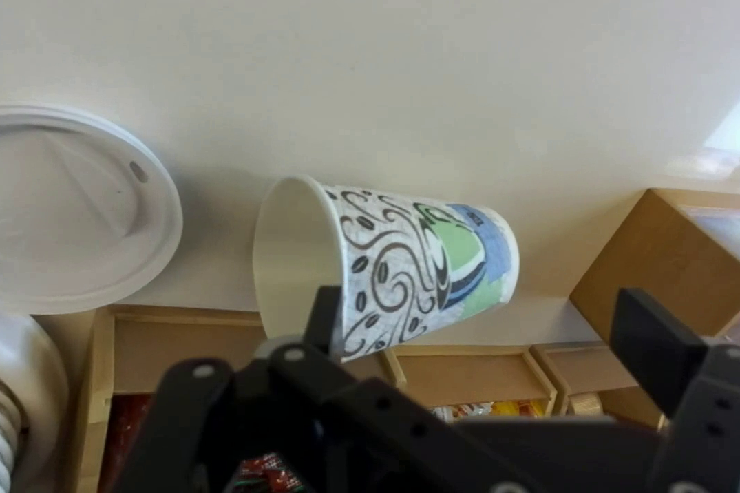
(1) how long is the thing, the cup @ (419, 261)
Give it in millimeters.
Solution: 132 millimeters
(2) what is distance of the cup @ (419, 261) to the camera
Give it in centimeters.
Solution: 21.1 centimeters
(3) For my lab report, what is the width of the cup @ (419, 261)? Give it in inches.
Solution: 2.8 inches
